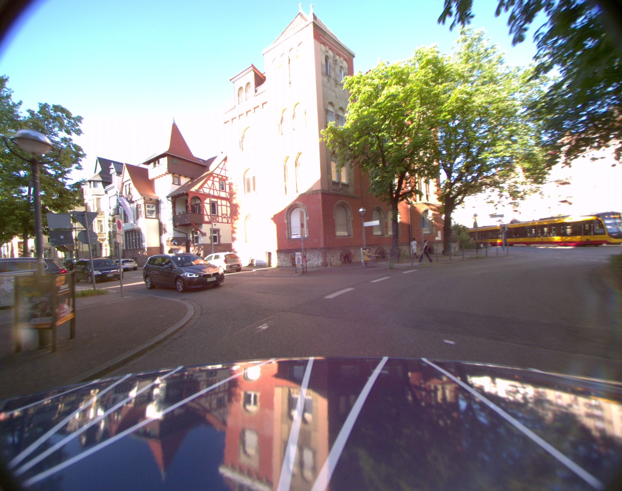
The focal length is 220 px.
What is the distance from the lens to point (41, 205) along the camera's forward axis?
15.0 m

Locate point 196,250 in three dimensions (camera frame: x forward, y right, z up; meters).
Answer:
(28.58, -15.10, -0.39)

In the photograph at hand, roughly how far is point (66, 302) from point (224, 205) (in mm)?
28516

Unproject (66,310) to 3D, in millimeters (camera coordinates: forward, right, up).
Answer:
(4002, -4505, -1148)

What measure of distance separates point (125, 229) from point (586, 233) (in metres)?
55.3

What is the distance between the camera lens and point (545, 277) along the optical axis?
8.80m

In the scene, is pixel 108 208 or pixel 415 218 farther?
pixel 108 208

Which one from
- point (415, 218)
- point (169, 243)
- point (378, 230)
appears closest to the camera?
point (378, 230)

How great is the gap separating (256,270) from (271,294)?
28.6ft

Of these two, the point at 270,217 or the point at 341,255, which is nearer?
the point at 341,255

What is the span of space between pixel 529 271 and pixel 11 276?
2194 cm

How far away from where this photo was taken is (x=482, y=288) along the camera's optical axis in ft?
23.9

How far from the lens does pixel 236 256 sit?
52.2 feet

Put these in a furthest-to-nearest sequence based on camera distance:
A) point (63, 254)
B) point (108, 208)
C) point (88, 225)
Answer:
point (63, 254) → point (108, 208) → point (88, 225)

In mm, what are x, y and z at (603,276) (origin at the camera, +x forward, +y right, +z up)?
(7993, 10671, -1055)

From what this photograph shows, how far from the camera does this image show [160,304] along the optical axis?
755 cm

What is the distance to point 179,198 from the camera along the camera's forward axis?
2789 centimetres

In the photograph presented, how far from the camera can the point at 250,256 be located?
18772 millimetres

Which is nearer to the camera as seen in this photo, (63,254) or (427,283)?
(427,283)

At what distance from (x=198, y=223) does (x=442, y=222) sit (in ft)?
91.8

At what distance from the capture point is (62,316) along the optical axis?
3.94 metres

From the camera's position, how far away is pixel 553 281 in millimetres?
7989

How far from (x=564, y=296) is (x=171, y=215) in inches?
1324
